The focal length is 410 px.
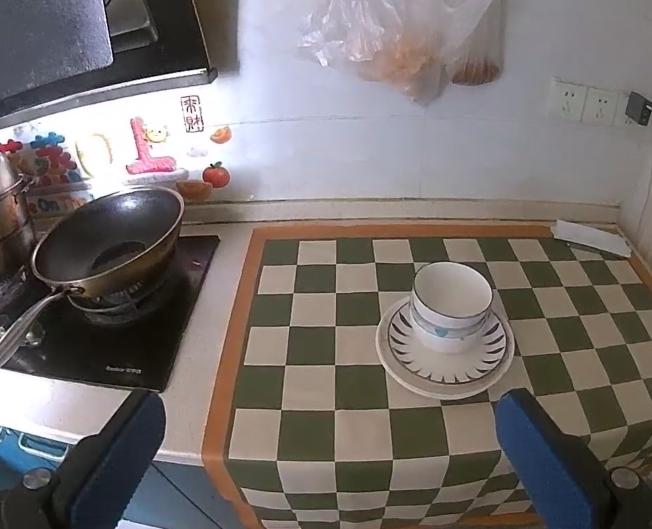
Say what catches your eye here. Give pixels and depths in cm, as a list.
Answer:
- white bowl (451, 311): 51.9 cm
- white plate (486, 363): 53.1 cm
- wok (112, 245): 72.7 cm
- green-and-white checked cloth (326, 353): 60.2 cm
- folded white cloth (590, 239): 77.6 cm

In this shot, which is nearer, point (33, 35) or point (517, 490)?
point (33, 35)

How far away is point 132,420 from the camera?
0.301 feet

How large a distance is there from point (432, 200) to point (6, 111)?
92.7 cm

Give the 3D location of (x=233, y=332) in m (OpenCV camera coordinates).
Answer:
(-0.148, 0.108, 0.640)

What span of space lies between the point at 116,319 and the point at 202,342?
0.565ft

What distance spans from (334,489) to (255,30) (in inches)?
29.22

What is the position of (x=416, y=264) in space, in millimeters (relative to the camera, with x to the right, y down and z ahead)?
(168, 0, 756)

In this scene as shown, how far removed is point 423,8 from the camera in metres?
0.516

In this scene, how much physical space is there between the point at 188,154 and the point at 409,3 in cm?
52.3

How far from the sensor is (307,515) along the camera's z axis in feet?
1.863

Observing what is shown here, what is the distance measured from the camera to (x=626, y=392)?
0.498 m

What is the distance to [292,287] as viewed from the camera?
72.0cm

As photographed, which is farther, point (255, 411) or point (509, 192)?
point (509, 192)

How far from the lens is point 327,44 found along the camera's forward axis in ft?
1.804

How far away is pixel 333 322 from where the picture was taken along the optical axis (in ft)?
2.142

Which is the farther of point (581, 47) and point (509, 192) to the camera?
point (509, 192)

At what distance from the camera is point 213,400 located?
0.540m
